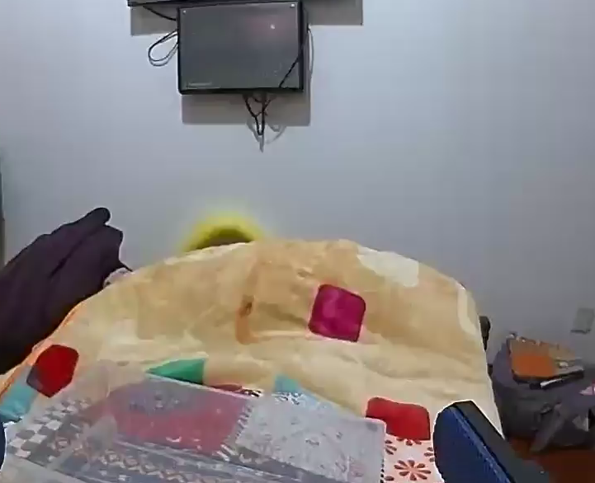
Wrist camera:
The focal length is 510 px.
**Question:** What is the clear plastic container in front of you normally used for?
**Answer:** It is normally used for storing and organizing things.

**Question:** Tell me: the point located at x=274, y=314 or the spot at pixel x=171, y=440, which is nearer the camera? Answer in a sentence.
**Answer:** The nearer to the camera, of the point located at x=274, y=314 and the spot at pixel x=171, y=440, is the spot at pixel x=171, y=440.

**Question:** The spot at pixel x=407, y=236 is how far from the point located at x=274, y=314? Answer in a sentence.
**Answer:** A straight line from the point located at x=274, y=314 to the spot at pixel x=407, y=236 would be 92.7 cm long.

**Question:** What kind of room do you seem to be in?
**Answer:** A bedroom

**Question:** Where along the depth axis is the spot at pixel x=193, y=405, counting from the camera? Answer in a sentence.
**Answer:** The distance between the camera and the spot at pixel x=193, y=405 comes out to 49.1 cm.

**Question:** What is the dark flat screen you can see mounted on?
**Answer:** The wall

